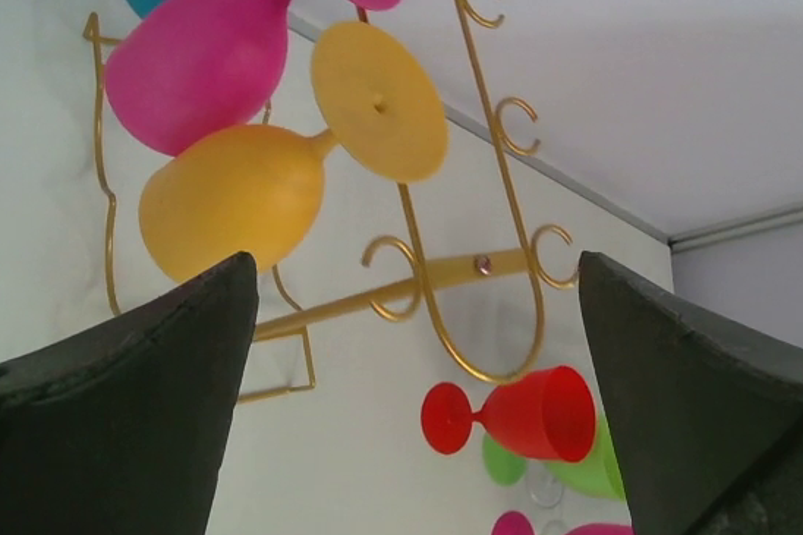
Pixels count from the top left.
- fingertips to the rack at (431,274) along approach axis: 47 millimeters
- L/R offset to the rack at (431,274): right by 5 millimeters
